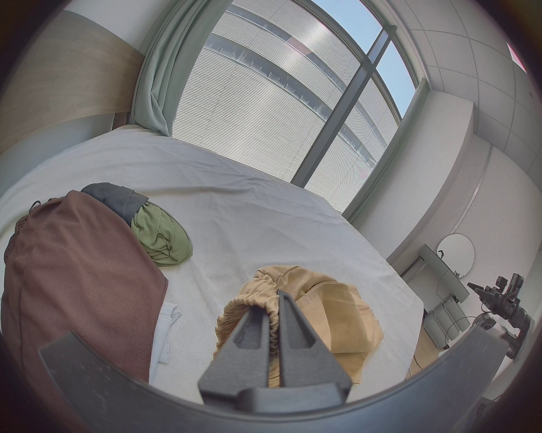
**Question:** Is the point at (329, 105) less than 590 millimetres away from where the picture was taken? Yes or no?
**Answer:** No.

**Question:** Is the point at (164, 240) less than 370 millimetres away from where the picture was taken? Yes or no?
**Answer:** Yes.

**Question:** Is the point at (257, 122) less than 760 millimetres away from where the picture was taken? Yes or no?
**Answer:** No.

